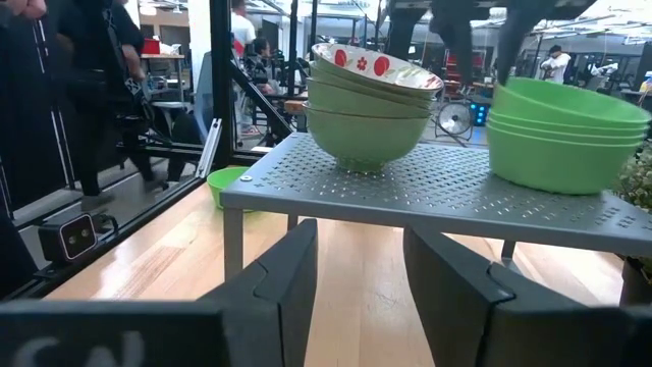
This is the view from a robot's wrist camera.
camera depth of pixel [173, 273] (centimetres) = 41
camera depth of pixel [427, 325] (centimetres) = 9
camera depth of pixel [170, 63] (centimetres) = 331
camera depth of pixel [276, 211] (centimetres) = 24
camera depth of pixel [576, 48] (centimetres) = 307
